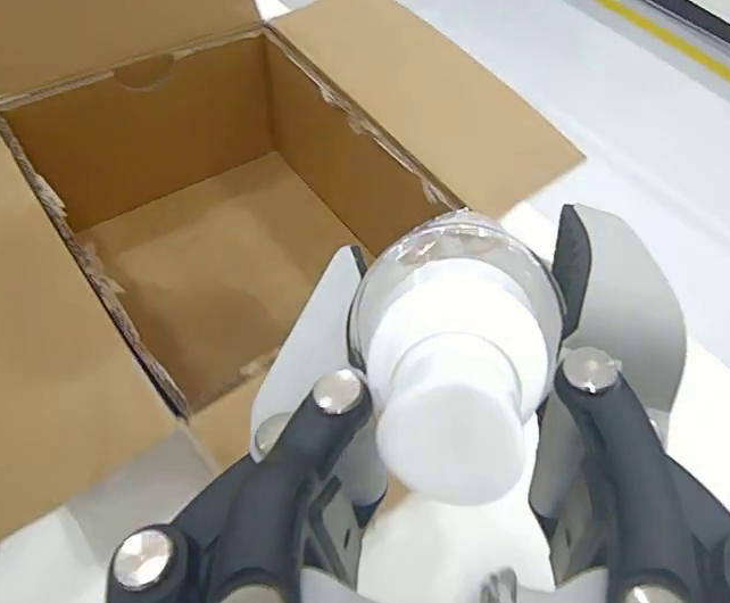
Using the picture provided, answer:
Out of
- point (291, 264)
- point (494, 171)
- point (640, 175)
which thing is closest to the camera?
point (494, 171)

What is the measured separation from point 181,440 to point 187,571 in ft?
1.385

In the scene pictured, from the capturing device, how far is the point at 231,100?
56.6 cm

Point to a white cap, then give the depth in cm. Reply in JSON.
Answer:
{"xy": [450, 356], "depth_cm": 7.9}

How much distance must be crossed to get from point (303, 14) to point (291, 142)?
132 millimetres

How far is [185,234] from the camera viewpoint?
1.887 feet

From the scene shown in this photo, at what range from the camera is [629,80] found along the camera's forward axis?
179.4cm

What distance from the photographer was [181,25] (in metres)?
0.485

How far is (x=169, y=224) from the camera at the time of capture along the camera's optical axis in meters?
0.580

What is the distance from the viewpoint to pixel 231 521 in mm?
79

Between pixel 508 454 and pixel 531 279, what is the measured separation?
0.117ft

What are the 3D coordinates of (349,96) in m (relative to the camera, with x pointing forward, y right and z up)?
(0.466, -0.018, 0.169)

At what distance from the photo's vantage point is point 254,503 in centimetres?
8.0

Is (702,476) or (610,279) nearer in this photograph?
(610,279)

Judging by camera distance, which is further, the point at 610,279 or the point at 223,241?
the point at 223,241

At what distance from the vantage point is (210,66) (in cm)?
52.4

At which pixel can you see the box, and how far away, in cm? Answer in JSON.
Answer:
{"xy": [143, 127], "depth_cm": 53.2}

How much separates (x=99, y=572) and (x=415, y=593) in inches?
8.54

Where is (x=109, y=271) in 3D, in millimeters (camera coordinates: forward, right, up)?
(551, -230, 25)
